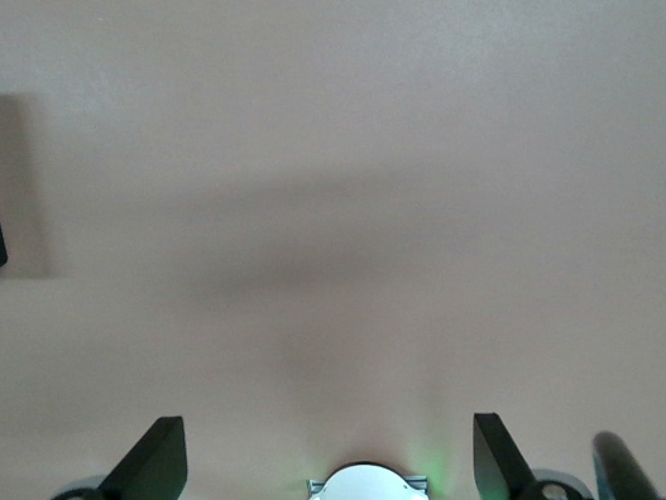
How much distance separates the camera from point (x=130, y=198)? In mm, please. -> 660 mm.
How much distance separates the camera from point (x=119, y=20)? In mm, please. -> 591 mm.
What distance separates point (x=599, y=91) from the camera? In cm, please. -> 54.1 cm.
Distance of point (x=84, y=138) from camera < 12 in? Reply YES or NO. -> NO.
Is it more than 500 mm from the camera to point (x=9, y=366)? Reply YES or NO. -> YES.
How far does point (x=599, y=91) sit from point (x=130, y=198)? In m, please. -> 0.597 m.
